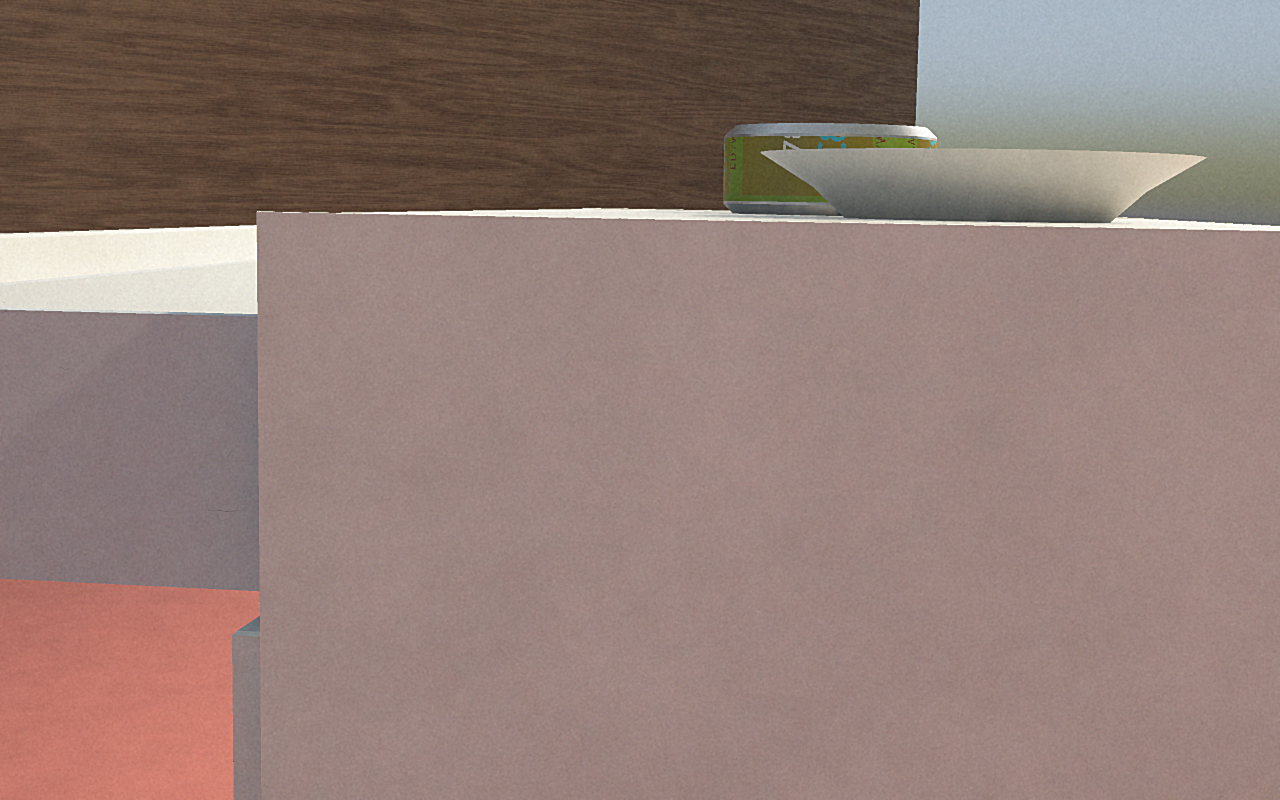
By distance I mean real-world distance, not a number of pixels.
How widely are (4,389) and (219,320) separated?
0.059 m

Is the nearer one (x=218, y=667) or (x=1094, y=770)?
(x=1094, y=770)

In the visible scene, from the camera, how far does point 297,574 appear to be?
0.407 m

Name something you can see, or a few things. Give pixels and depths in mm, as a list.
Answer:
- plate (981, 182): 507 mm

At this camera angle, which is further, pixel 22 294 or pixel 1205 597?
pixel 22 294

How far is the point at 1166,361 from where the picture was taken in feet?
1.228

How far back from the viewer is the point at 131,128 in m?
3.876

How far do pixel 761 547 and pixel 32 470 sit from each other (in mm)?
183

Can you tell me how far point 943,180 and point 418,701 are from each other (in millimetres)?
222

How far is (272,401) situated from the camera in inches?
15.86

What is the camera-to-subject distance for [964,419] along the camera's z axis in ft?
1.252

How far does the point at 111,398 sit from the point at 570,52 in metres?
4.535

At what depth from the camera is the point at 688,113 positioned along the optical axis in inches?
206.12

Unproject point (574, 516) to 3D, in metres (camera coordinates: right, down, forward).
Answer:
(-0.015, 0.027, 0.396)

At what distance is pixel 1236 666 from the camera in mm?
380

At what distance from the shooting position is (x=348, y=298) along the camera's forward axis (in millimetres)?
398

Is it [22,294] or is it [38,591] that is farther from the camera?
[38,591]

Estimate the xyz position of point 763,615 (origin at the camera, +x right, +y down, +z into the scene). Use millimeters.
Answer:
(28, 49, 393)
